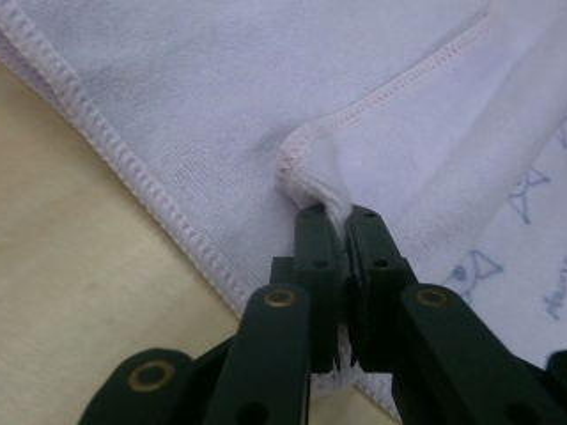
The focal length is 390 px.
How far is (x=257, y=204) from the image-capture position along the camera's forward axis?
0.335 feet

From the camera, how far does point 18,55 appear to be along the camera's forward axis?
9.5 cm

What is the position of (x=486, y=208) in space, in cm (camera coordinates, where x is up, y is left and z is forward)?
(0.2, -7.8, 14.4)

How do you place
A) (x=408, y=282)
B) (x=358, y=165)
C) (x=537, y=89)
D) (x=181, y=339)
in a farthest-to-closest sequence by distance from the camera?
(x=537, y=89) > (x=358, y=165) > (x=181, y=339) > (x=408, y=282)

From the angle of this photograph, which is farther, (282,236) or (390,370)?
(282,236)

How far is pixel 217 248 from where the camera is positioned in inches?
3.63

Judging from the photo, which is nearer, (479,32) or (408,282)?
(408,282)

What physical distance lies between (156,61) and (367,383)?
10.2 centimetres

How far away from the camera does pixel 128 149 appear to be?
0.093 meters

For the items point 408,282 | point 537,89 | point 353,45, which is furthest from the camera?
point 537,89

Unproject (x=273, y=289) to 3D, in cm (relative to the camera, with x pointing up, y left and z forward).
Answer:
(-1.5, 0.2, 7.3)

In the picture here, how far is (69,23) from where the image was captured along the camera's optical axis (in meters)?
0.098

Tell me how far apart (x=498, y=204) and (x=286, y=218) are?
0.097 m

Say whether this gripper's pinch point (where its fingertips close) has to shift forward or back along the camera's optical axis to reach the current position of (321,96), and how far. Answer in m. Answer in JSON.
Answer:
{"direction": "forward", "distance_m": 0.029}

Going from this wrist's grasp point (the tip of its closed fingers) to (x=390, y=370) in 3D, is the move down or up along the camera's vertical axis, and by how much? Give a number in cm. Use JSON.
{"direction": "down", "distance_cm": 2.5}

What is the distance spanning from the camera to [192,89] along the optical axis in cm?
11.2

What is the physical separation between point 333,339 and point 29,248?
0.257 ft

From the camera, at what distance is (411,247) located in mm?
118

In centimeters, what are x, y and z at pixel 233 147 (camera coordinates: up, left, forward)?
(1.8, 1.4, 10.8)

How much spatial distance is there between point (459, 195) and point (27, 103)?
0.463 ft

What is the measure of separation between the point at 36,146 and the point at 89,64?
0.030 meters

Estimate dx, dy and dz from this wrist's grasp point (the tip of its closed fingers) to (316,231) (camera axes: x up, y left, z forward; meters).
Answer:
(0.003, 0.006, -0.022)

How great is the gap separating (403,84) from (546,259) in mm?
95

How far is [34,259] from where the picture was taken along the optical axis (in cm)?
9.7

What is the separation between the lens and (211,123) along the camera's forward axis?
0.359ft

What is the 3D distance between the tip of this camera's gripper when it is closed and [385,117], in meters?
0.066

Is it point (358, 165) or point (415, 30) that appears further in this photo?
point (415, 30)
